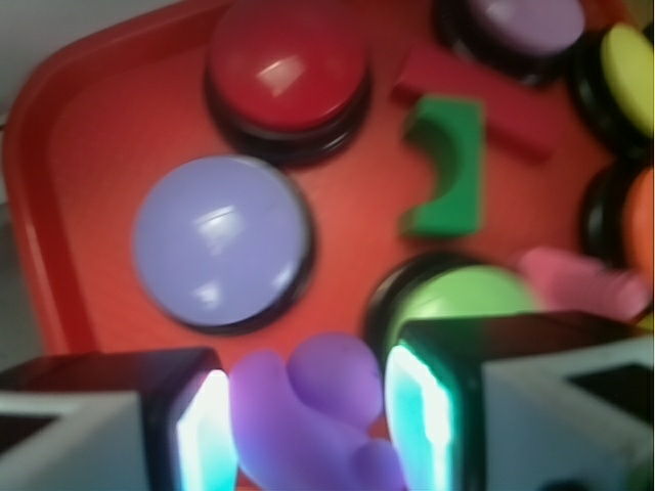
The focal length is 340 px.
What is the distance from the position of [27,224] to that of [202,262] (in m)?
0.10

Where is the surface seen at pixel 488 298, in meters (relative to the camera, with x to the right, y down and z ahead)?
(0.075, 0.020, 0.140)

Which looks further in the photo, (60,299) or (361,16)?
(361,16)

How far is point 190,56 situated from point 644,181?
248 mm

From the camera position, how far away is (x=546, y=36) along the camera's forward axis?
0.16 meters

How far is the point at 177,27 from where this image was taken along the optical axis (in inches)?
6.75

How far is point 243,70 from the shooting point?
0.474 ft

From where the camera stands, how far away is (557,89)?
0.19 metres

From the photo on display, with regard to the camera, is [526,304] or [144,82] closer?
[526,304]

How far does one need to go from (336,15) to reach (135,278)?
6.28 inches

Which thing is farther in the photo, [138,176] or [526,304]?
[138,176]

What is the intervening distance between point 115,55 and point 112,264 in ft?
0.37

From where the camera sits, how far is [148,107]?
0.18m

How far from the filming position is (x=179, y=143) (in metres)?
0.18

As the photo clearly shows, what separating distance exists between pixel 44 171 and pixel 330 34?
16.2 centimetres

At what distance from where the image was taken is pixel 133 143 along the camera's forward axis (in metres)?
0.17

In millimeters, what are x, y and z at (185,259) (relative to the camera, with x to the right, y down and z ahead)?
(-51, 4, 137)

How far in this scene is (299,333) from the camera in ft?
0.56

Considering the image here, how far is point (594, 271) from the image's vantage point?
143 millimetres

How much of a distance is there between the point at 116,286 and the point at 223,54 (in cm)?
12.4

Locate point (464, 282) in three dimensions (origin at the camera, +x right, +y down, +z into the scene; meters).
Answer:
(0.064, 0.014, 0.140)
